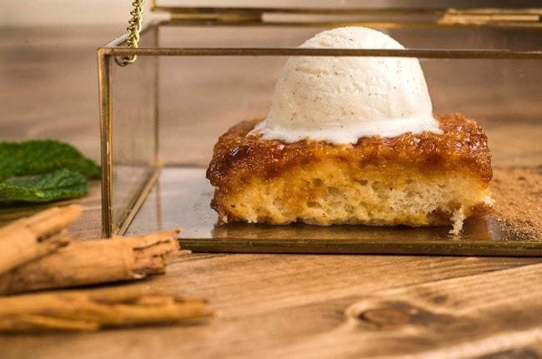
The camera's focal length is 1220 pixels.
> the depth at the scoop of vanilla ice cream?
0.409 m
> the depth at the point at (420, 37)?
0.483 m
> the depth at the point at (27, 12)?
0.563 m
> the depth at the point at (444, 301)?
0.349 m
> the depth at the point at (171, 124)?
0.515 m
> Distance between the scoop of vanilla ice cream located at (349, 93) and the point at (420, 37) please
0.086 m
